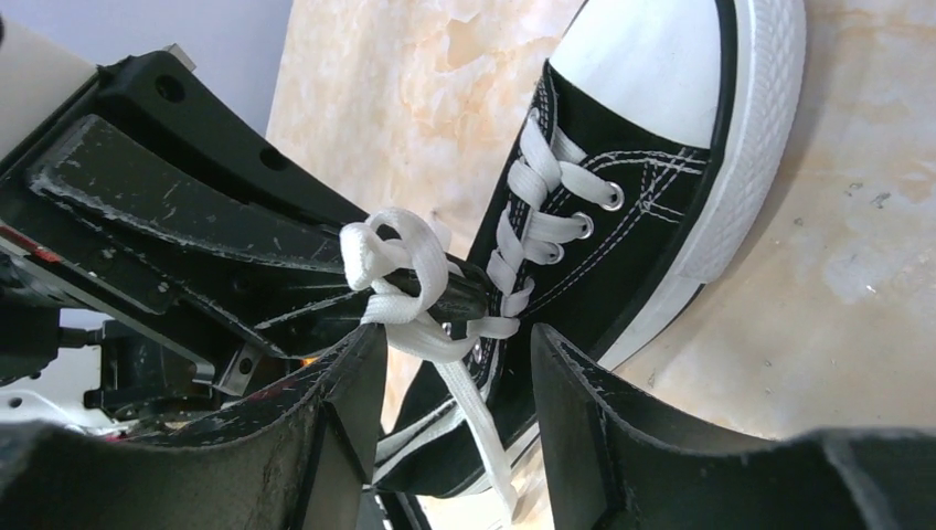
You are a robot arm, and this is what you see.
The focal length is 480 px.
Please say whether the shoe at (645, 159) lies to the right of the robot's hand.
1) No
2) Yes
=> 2
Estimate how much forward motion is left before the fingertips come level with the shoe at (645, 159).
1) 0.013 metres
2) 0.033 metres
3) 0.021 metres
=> 2
